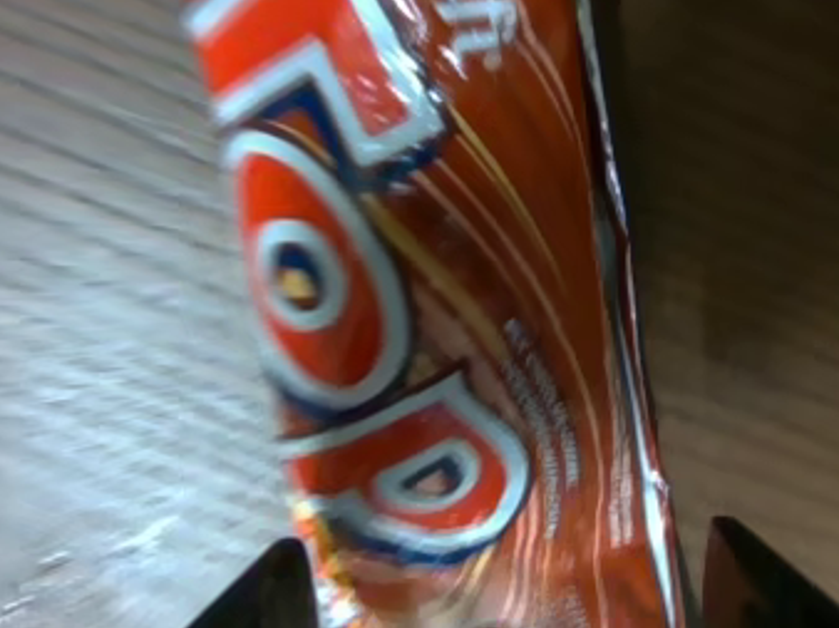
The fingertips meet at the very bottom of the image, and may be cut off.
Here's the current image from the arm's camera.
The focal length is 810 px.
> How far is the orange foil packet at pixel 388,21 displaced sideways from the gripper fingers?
0.4 in to the left.
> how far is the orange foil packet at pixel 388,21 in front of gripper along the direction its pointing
Roughly 0.6 in.
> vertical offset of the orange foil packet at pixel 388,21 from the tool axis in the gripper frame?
Offset is 2.5 in up.
